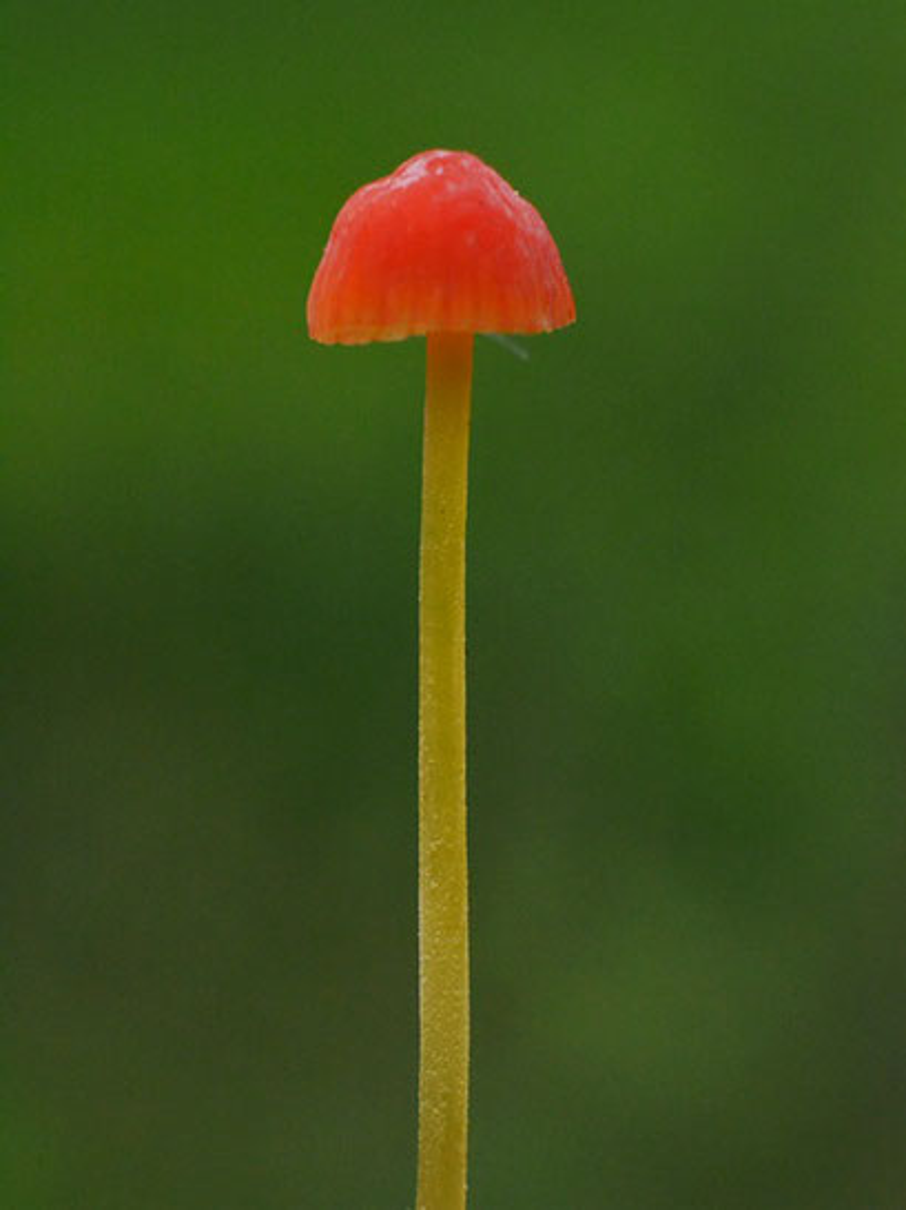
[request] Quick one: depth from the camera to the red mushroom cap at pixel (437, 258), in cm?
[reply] about 8.0 cm
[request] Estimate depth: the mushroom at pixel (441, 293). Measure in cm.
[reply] about 8.0 cm
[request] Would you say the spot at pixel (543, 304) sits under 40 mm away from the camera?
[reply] no
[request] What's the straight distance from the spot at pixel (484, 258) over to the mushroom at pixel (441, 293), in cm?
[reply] about 0.2 cm
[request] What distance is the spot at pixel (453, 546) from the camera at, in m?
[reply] about 0.083 m
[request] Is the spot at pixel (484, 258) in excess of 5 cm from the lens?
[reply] yes
